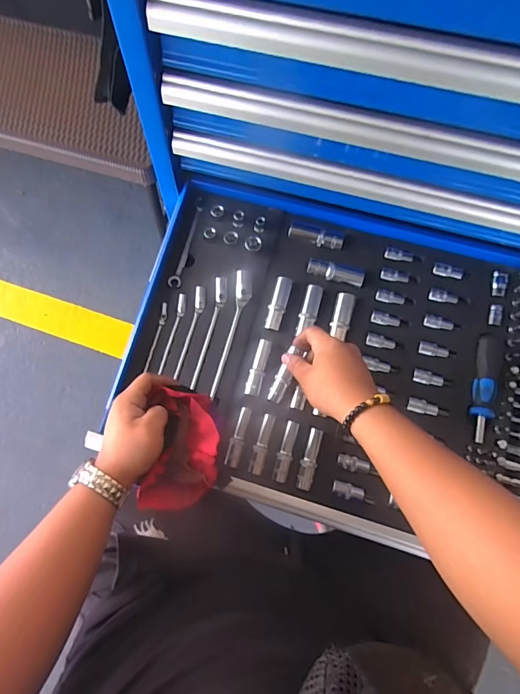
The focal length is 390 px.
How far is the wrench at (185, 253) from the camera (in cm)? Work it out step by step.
Opposite edges: (201, 202), (172, 288)
Actual span parallel to the image plane ≈ 13.4 cm
Span in the image = √((201 − 172)² + (288 − 202)²) = 91 px
Depth = focal length × actual span ÷ span in the image = 390 × 13.4 ÷ 91 = 57.4 cm
